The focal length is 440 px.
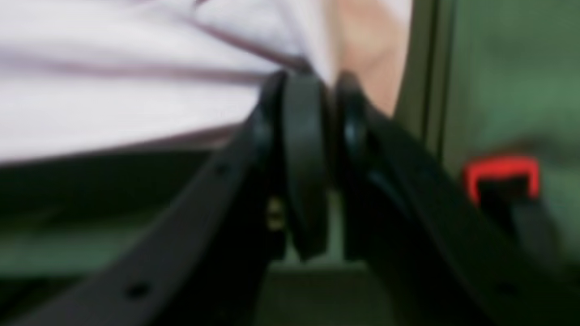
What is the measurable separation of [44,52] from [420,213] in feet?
0.414

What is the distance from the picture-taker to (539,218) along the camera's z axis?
0.487ft

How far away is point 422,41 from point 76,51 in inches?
4.54

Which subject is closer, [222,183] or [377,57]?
[222,183]

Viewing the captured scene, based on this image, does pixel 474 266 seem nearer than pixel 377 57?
Yes

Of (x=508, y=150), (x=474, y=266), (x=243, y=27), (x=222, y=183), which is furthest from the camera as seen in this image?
(x=508, y=150)

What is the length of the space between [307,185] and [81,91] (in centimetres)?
8.8

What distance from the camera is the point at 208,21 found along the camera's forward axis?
13.5 cm

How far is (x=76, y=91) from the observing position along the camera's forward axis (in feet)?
0.472

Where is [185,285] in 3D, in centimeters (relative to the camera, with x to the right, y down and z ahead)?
(-1.4, 1.7, 6.3)

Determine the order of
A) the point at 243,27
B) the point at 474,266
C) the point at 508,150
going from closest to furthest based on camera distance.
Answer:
the point at 474,266 → the point at 243,27 → the point at 508,150

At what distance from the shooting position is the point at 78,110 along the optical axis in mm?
145

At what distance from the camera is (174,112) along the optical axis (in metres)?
0.143

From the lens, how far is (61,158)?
0.148 meters

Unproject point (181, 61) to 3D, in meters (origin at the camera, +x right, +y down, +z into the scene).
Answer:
(-0.033, -0.031, 0.139)

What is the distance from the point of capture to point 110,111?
14.4 cm

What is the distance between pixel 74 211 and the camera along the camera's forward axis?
15.4cm

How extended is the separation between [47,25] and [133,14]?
26mm

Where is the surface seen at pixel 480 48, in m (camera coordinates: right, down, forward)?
(0.071, -0.042, 0.158)

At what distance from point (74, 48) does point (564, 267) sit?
197 millimetres

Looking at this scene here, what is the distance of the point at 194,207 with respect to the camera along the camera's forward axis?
0.078 m

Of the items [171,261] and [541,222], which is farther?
[541,222]
